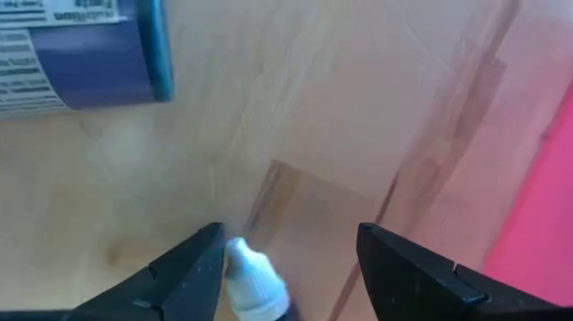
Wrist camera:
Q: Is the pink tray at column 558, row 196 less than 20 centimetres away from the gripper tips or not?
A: Yes
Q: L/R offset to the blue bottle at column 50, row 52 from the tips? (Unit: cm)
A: left by 5.2
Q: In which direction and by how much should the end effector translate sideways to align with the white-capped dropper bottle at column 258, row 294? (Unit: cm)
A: left by 1.3
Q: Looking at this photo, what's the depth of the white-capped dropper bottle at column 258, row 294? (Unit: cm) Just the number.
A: 10.7
